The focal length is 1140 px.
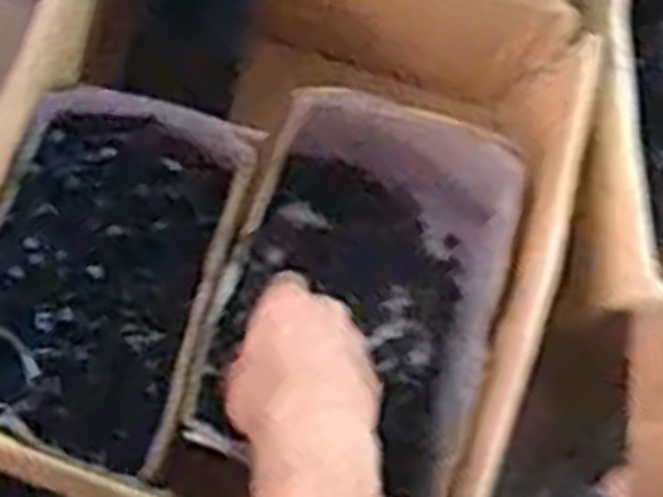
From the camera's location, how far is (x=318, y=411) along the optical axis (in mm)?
546

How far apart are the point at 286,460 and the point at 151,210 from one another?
202mm

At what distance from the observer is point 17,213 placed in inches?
24.98

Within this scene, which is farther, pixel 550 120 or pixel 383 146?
pixel 383 146

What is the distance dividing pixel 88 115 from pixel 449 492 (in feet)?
0.93

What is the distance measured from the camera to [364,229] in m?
0.74

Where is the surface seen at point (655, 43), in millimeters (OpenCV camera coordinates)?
(197, -127, 717)

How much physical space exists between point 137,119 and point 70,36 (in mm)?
62

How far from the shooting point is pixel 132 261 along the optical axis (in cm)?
65.7

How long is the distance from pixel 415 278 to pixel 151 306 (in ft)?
0.58

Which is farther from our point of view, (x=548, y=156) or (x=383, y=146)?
(x=383, y=146)

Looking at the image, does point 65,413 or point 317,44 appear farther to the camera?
point 317,44

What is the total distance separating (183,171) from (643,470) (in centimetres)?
29.3

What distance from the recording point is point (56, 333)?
25.08 inches

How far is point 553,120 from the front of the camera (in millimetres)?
660

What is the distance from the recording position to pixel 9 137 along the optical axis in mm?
606

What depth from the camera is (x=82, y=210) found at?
0.65m

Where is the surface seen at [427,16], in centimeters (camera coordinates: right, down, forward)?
(5.7, -14.0, 68.7)

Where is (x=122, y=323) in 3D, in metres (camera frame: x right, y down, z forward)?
(-0.118, 0.043, 0.643)

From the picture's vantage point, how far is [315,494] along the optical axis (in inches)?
19.92

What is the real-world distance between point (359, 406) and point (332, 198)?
0.624 feet
